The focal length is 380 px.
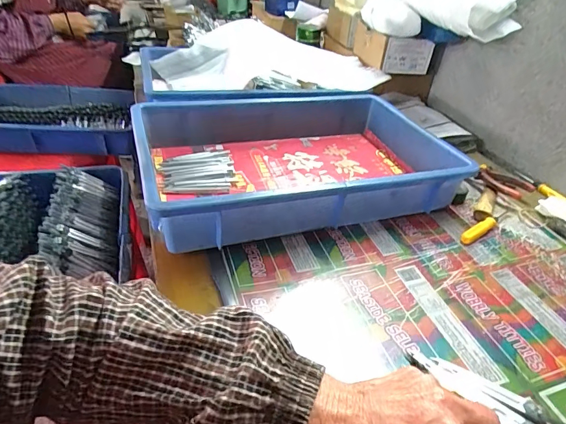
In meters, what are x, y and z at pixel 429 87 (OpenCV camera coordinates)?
(0.325, -0.276, 0.830)

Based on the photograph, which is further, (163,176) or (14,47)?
(14,47)

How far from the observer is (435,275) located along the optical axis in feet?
1.455

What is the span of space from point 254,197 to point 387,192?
0.176 metres

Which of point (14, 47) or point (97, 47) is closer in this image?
point (14, 47)

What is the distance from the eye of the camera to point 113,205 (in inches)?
27.96

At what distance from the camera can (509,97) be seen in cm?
66.4

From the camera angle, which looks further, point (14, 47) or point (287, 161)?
point (14, 47)

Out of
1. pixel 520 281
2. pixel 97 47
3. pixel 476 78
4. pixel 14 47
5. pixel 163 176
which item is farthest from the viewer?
pixel 97 47

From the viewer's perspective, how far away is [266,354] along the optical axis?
0.829 feet

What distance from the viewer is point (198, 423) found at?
0.764ft

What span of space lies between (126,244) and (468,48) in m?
0.710

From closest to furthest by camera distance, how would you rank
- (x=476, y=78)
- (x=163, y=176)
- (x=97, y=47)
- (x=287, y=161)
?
(x=163, y=176)
(x=287, y=161)
(x=476, y=78)
(x=97, y=47)

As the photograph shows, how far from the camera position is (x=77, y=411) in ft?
0.844

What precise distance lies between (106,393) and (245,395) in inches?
3.57

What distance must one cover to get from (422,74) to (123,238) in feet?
2.199

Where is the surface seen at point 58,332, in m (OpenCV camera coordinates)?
(-0.139, 0.075, 0.245)

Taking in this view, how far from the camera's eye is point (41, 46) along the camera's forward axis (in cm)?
118.5

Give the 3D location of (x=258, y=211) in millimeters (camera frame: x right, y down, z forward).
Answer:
(-26, -1, 420)

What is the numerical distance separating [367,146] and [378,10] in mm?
280

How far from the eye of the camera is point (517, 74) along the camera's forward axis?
643 millimetres

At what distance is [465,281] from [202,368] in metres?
0.327

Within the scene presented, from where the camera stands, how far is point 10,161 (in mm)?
908
